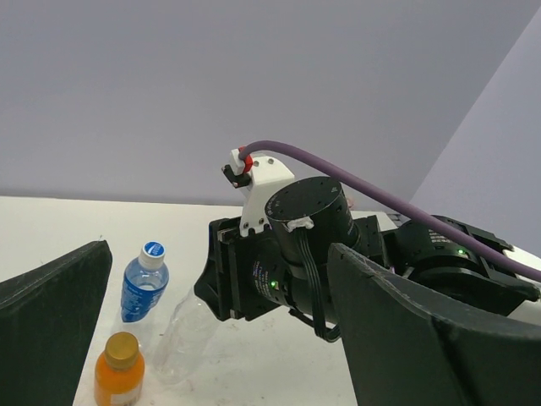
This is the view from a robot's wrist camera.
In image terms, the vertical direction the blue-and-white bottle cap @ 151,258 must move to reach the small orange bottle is down.
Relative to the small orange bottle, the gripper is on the right.
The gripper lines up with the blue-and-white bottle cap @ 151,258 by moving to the left.
